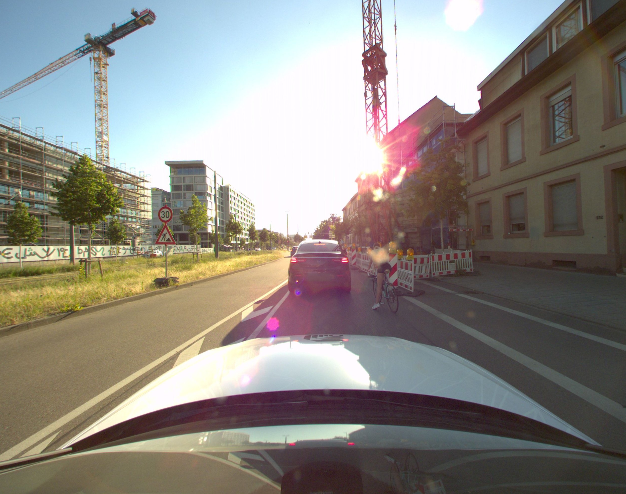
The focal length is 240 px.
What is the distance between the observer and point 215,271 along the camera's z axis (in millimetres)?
12761

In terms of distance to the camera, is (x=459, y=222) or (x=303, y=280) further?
(x=459, y=222)

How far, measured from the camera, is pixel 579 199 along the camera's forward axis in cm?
883

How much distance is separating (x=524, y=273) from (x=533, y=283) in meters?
2.18

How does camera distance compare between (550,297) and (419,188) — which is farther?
(419,188)

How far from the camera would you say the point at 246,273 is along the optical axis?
1370 cm

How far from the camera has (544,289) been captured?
6985 millimetres

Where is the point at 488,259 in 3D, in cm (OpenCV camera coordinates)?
(1035, 70, 1395)

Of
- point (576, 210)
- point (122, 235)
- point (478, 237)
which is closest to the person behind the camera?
point (576, 210)

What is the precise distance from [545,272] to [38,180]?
6675 centimetres

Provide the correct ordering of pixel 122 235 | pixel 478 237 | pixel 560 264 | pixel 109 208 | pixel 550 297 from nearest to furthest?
pixel 550 297 → pixel 560 264 → pixel 109 208 → pixel 478 237 → pixel 122 235

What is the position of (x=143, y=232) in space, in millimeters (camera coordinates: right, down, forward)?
(-44900, -3886, 65594)

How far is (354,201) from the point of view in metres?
55.5

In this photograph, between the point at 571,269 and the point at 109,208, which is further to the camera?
the point at 109,208

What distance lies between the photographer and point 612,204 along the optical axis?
7.91 metres

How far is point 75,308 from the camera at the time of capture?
222 inches

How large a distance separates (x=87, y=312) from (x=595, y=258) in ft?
51.2

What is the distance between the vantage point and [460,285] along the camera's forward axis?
8.67 m

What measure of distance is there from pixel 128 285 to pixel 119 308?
3.43m

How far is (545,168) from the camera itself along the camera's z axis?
33.1 feet

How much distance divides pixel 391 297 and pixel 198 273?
10077mm

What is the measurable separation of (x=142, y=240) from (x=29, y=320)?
86685mm

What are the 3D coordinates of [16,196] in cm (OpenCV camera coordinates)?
(-4396, -737, 3713)
